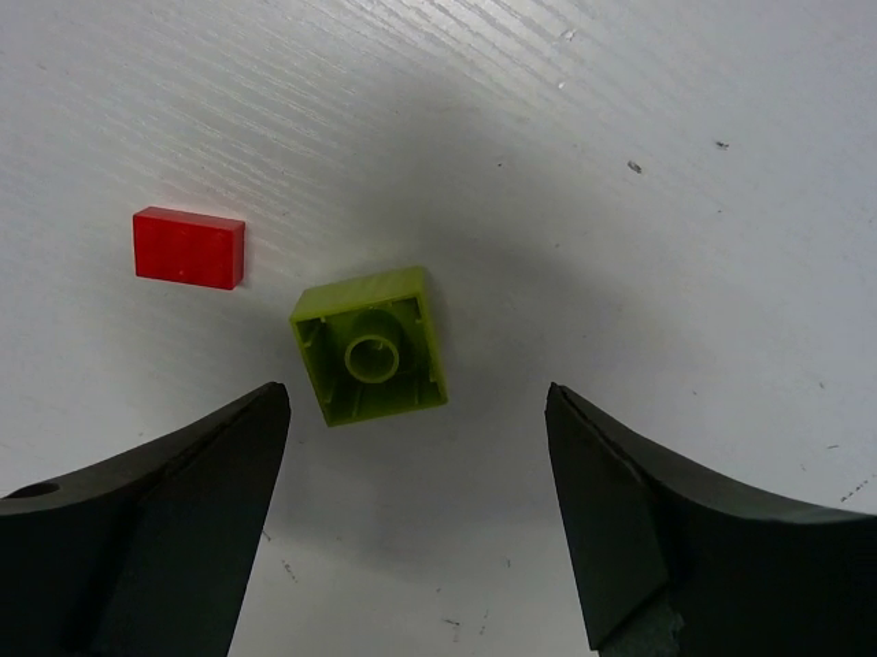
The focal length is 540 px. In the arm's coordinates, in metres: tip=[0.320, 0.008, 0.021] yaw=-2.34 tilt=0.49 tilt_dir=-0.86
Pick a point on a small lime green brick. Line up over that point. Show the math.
Small lime green brick: at (363, 331)
Spot straight below the gripper: (416, 396)
Error right in the picture ≈ -0.012 m
Error up in the picture ≈ 0.024 m
Picture right, in the arm's axes = (cos(yaw), sin(yaw)) = (cos(-2.34), sin(-2.34)) = (-0.696, -0.718)
Picture up, in the arm's axes = (-sin(yaw), cos(yaw)) = (0.718, -0.696)
Move = error right * picture right + error up * picture up = -0.012 * (-0.696, -0.718) + 0.024 * (0.718, -0.696) = (0.026, -0.008) m
New position = tip + move = (0.320, 0.008) + (0.026, -0.008) = (0.346, 0.000) m
Distance to move = sqrt(0.026^2 + (-0.008)^2) = 0.027 m
Already lined up (within 0.02 m)? 0.027 >= 0.02, so no
